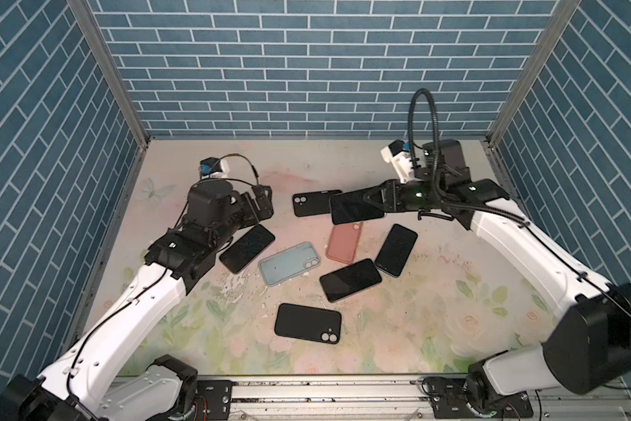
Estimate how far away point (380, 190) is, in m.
0.777
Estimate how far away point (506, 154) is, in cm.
122.0
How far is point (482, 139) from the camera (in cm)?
125.6
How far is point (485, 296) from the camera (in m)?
0.899
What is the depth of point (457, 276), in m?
0.942
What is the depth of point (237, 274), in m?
0.926
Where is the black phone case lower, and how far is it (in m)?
(294, 322), 0.856 m
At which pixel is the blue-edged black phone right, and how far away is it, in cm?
(393, 261), 94.0 cm
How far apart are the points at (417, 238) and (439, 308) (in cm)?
18.5
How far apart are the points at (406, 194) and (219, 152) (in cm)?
69.7
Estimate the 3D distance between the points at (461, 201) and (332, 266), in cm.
44.0
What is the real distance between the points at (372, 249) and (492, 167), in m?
0.527
